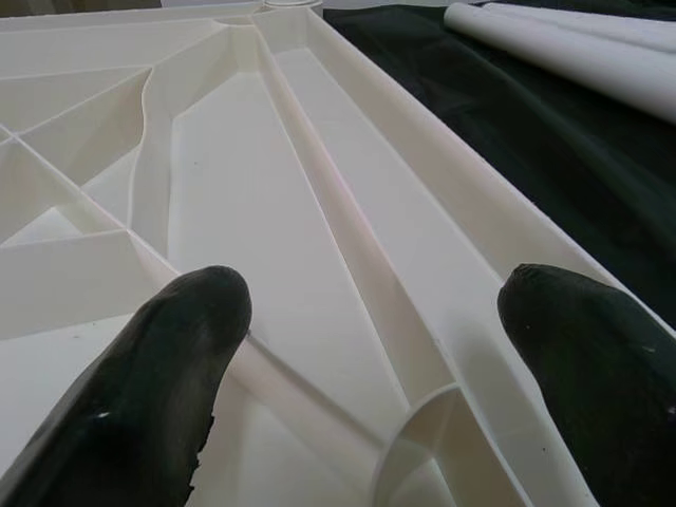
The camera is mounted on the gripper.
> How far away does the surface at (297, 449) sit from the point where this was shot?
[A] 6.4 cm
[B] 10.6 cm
[B] 10.6 cm
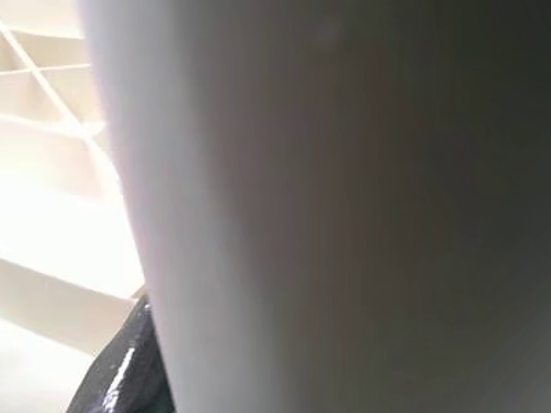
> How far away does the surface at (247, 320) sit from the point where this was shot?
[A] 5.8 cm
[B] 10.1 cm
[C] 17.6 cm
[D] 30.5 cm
[A] 5.8 cm
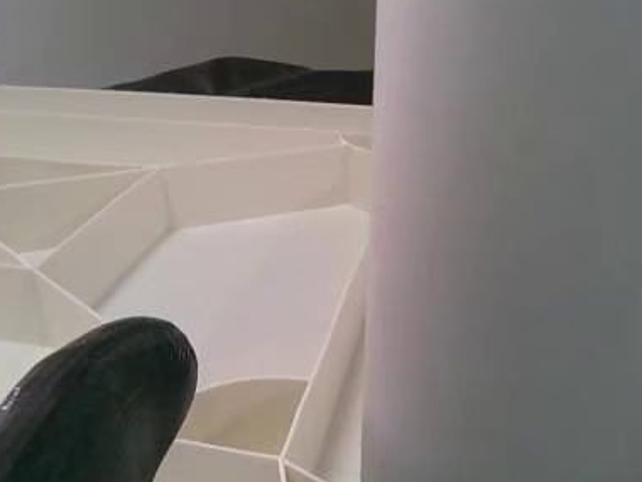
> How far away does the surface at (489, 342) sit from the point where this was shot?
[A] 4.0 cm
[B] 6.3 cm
[B] 6.3 cm
